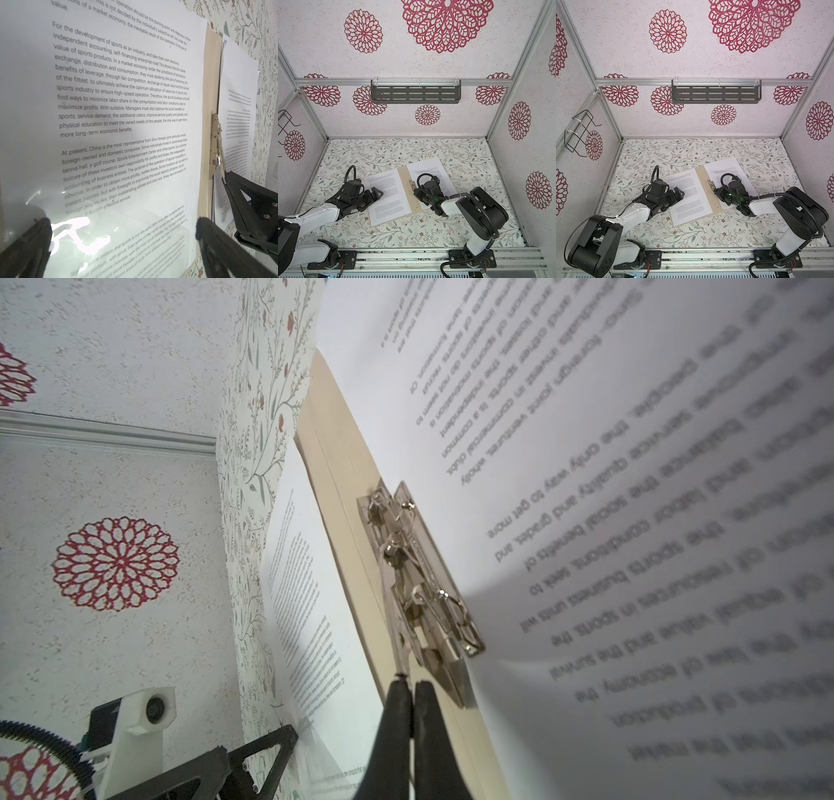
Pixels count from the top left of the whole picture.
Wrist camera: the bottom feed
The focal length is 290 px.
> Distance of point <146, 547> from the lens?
Around 23.1 inches
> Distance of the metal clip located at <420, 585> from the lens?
Around 4.4 inches
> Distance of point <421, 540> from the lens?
Around 4.5 inches
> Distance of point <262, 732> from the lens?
Around 15.8 inches
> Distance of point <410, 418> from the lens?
Around 4.6 inches
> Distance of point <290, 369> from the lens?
Around 9.4 inches
